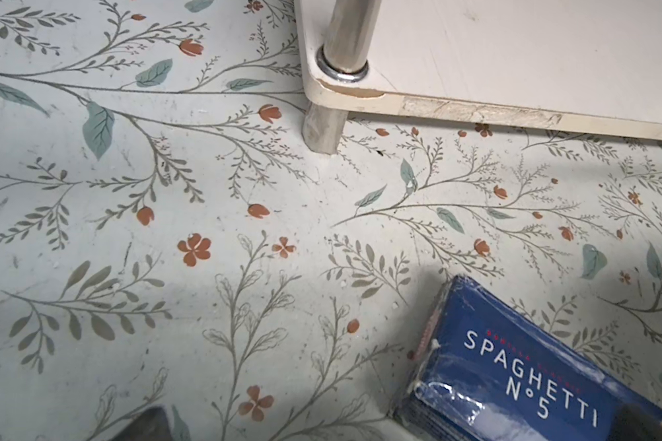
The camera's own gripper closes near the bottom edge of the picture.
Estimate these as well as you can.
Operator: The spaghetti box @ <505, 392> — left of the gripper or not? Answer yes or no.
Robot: no
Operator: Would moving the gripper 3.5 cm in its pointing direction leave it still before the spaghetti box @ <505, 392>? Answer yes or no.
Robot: yes
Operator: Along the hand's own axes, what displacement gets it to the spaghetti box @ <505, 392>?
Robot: 5.3 cm to the right; 8.3 cm down; 7.6 cm forward
